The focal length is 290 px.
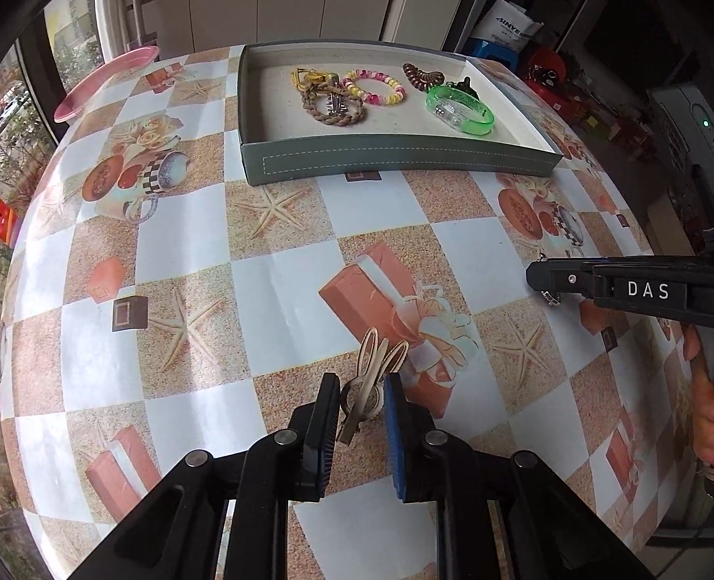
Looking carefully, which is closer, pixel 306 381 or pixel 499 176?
pixel 306 381

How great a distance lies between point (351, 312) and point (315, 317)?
1.9 cm

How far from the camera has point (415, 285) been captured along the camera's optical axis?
0.167 m

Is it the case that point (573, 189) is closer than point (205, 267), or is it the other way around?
point (205, 267)

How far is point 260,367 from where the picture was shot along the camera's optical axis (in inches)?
5.30

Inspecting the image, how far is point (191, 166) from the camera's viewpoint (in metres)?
0.180

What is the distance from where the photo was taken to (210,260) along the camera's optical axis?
153 mm

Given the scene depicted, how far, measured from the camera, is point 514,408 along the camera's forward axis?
5.73 inches

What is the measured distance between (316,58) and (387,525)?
0.424 meters

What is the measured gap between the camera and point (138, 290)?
0.135 meters

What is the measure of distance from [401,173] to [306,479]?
0.202 metres

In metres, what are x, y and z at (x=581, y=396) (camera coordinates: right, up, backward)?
(0.162, -0.075, -0.155)

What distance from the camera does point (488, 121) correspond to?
0.812 ft

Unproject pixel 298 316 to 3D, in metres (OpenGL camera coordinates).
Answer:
(-0.030, -0.013, -0.149)

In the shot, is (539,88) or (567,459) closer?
(567,459)

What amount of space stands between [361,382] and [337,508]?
0.217 ft

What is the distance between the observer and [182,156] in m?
0.183
